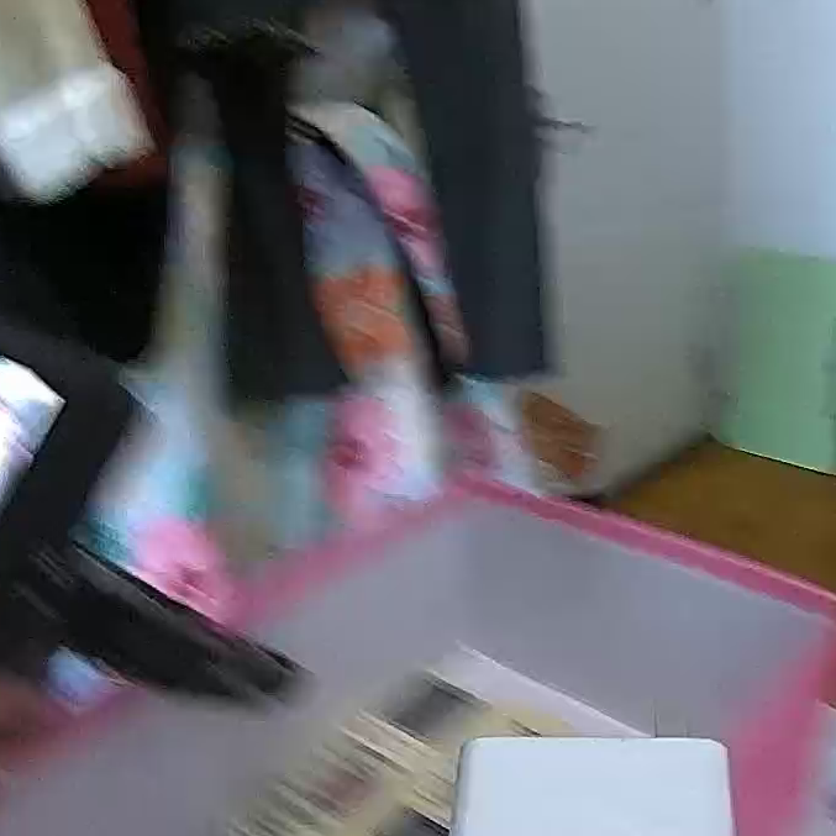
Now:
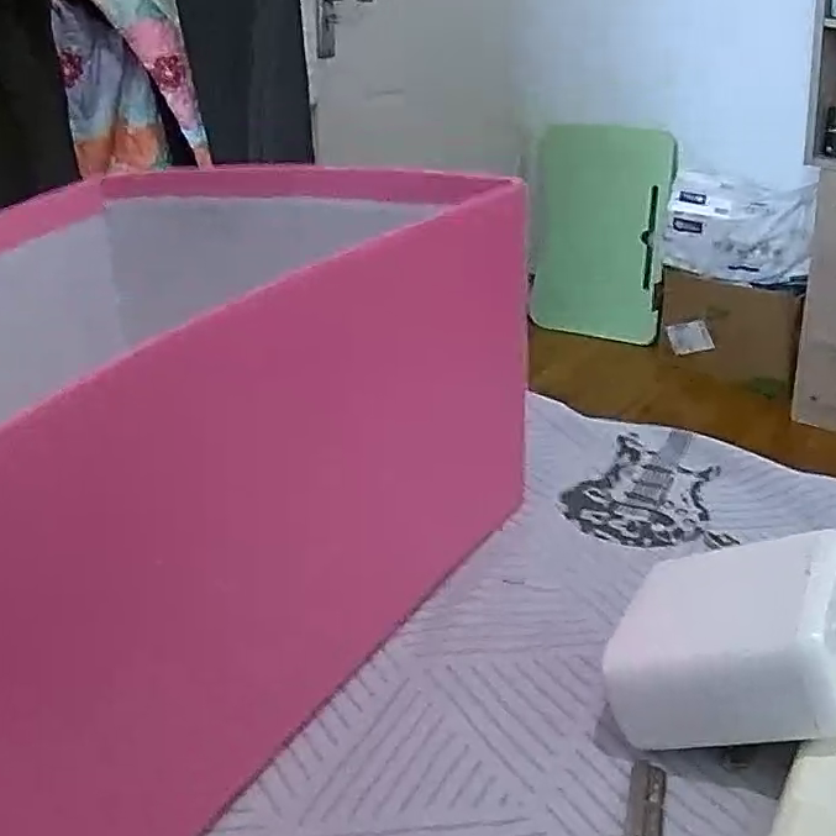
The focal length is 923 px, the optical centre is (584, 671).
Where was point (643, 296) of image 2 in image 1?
[829, 427]
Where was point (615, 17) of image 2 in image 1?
[811, 150]
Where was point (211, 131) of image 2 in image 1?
[450, 281]
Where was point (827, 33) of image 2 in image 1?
out of view
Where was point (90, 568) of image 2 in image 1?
out of view
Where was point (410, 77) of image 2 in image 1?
[617, 202]
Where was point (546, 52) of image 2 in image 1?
[744, 179]
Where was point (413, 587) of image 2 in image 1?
out of view
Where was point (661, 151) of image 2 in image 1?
out of view
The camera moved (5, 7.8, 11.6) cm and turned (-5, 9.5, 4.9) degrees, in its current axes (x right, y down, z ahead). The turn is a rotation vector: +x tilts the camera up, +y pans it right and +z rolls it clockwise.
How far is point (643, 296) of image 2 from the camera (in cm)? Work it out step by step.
Same point in image 1: (829, 427)
Lens distortion: too large to triangulate
Estimated depth ≈ 234.4 cm
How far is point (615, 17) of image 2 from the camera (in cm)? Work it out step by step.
Same point in image 1: (811, 150)
Lens distortion: too large to triangulate
Estimated depth ≈ 190.1 cm
